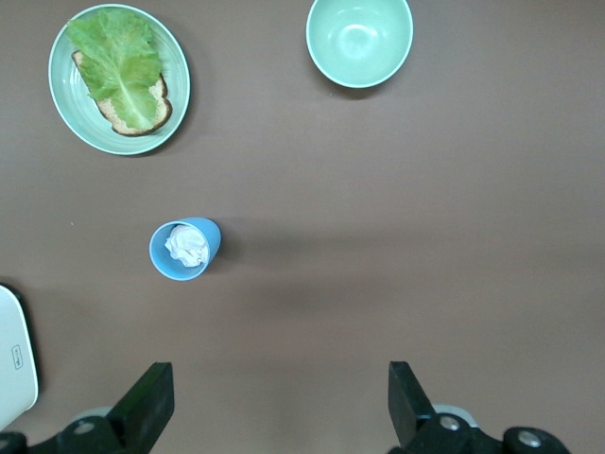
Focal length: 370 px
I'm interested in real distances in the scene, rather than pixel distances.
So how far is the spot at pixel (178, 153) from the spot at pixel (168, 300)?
0.236 m.

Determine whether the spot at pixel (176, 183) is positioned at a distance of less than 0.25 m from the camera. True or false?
False.

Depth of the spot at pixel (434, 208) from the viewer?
0.553 m.

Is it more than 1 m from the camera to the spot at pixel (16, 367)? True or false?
False.

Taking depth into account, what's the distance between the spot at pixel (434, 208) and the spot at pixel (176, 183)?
0.394 m.

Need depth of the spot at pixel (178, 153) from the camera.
0.549 m.

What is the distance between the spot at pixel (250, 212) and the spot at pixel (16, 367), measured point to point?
0.441 m.

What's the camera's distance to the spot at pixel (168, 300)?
0.595 m.

